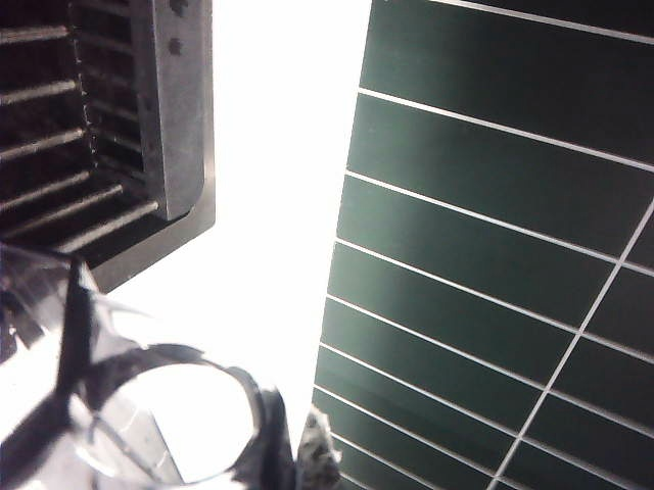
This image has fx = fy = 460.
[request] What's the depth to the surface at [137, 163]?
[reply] 305 millimetres
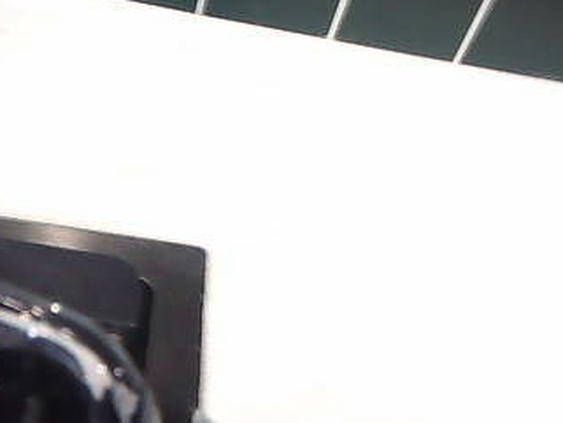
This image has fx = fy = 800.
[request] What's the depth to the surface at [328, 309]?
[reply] 395 millimetres
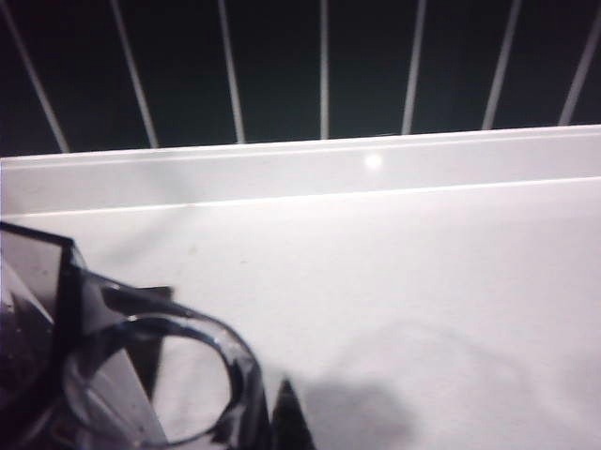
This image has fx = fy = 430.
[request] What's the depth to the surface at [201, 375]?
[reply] 272 millimetres
